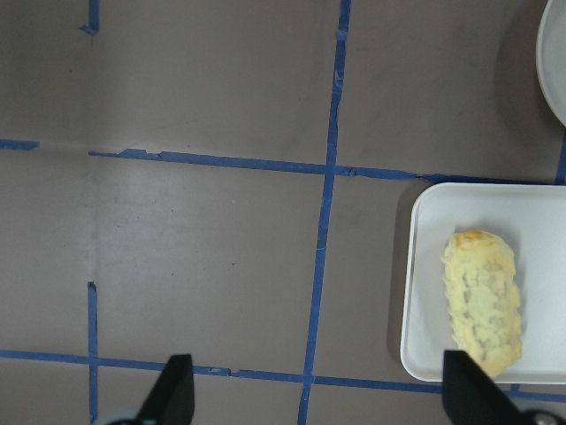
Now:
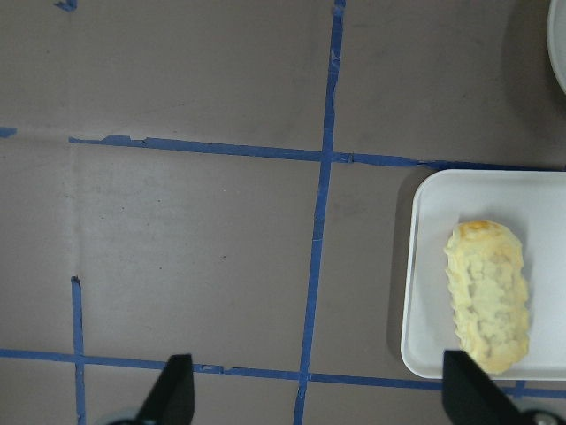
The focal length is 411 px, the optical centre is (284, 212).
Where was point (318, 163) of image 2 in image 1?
[323, 176]
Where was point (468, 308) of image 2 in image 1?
[463, 314]
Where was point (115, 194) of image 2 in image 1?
[131, 204]
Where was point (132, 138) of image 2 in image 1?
[147, 152]
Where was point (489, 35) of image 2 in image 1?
[482, 58]
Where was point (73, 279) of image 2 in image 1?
[90, 284]
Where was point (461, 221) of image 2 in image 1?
[456, 231]
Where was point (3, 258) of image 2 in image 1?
[23, 264]
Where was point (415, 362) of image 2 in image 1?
[413, 366]
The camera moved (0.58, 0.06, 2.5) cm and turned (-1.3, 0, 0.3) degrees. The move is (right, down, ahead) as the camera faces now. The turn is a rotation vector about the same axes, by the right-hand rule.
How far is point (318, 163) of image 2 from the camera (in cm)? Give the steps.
In image 1: (323, 176)
Lens distortion: small
Corrected for the turn = (323, 176) rotated by (1.3, 0, -0.3) degrees = (323, 166)
Parallax in x = 323 - 318 = 5 px, too small to triangulate
Depth ~ 39.9 cm
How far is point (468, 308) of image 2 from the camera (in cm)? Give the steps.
In image 1: (463, 314)
Lens distortion: small
Corrected for the turn = (463, 314) rotated by (1.3, 0, -0.3) degrees = (463, 303)
Parallax in x = 463 - 468 = -5 px, too small to triangulate
Depth ~ 38.4 cm
